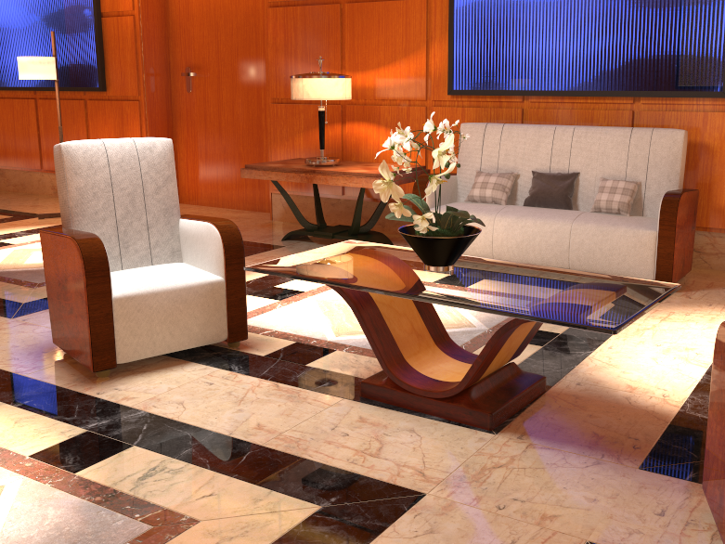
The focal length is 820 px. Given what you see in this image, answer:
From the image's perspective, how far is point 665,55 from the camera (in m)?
5.22

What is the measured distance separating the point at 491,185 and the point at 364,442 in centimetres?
312

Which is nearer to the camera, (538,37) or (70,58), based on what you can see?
(538,37)

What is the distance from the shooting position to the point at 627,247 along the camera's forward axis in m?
4.90

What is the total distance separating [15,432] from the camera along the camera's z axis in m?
3.01

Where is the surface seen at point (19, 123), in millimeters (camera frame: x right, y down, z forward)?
(-3745, -1633, 9136)

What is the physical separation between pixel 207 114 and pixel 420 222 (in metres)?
5.63

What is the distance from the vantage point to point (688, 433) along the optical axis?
2.91m

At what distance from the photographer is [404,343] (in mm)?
3323

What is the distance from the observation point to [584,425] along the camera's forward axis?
2.99 metres

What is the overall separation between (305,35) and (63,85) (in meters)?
3.12

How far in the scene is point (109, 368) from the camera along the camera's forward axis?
3.51 m

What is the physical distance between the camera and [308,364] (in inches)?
145

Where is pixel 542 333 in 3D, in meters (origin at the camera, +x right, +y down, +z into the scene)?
(0.90, 0.31, 4.07)

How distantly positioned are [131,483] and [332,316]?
194 centimetres

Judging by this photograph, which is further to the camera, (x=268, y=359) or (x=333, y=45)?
(x=333, y=45)

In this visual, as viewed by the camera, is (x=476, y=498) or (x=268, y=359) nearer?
(x=476, y=498)

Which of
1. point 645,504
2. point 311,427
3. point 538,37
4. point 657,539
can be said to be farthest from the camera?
point 538,37

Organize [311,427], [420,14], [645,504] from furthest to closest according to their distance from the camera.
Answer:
1. [420,14]
2. [311,427]
3. [645,504]

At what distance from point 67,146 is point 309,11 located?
3.52m

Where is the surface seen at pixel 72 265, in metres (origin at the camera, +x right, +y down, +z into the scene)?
(-1.20, -0.03, 3.48)

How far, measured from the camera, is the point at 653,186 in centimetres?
516

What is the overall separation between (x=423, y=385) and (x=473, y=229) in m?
0.67
